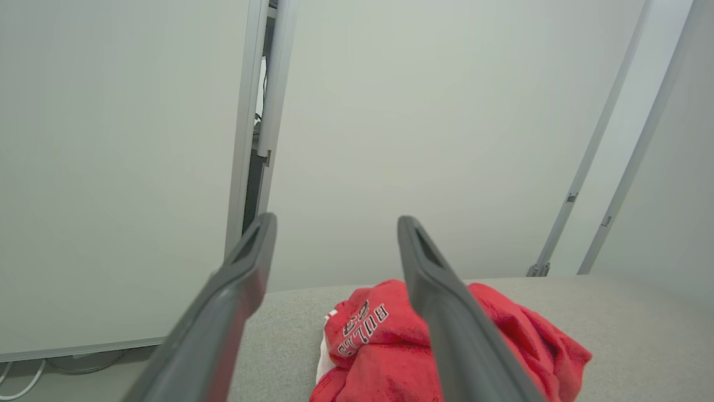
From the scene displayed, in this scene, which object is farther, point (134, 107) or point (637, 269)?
point (637, 269)

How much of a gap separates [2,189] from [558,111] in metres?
1.262

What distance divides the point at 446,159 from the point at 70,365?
95.6cm

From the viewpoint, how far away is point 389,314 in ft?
0.787

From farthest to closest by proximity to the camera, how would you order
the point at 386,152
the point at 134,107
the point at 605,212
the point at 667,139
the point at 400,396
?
the point at 605,212, the point at 667,139, the point at 386,152, the point at 134,107, the point at 400,396

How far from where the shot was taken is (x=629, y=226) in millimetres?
1020

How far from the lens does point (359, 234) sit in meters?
0.765

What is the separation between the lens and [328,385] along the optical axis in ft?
0.811

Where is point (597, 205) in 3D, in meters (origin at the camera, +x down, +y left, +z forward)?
(0.014, -0.839, 1.098)

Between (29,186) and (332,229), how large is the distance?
54.2 cm

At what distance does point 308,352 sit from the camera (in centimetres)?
31.6

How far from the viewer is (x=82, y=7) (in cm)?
39.4

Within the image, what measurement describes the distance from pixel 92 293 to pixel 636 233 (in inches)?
57.54

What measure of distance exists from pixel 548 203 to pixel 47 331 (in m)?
1.373

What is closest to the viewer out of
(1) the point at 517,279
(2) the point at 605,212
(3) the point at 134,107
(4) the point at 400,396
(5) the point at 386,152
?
(4) the point at 400,396

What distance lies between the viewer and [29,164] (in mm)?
421

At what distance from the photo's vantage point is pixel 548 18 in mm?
781

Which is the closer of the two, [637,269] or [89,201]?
[89,201]

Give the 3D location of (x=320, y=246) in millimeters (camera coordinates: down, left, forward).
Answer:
(107, 87, 726)

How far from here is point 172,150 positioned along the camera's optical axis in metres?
0.509

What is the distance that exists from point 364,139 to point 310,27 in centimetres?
23.9

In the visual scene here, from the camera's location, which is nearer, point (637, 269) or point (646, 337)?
point (646, 337)

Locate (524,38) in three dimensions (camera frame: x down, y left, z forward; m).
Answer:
(-0.398, -0.407, 0.769)
